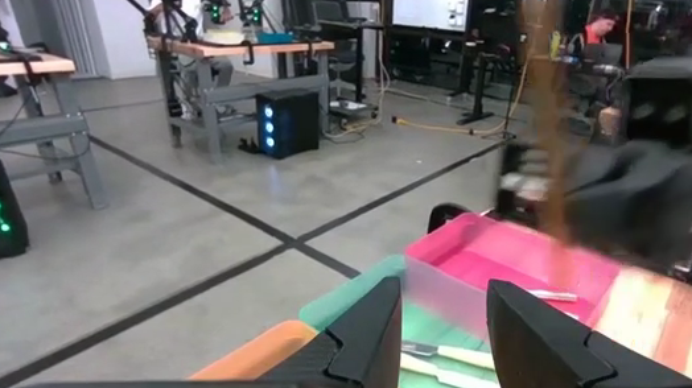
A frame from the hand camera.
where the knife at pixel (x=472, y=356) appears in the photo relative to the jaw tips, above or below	below
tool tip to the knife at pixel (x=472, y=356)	41.6 cm
